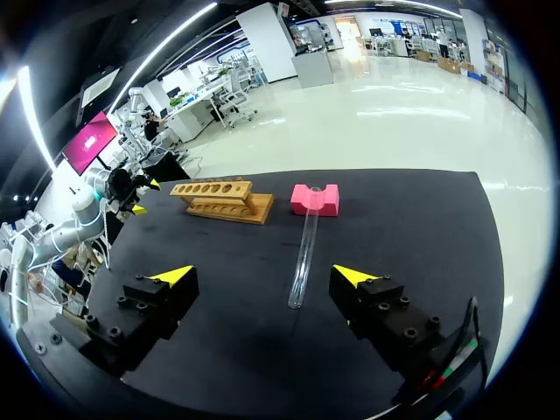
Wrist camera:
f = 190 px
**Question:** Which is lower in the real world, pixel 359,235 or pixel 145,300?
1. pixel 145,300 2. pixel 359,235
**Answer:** 2.

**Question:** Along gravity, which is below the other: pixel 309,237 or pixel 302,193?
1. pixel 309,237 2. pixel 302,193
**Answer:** 1.

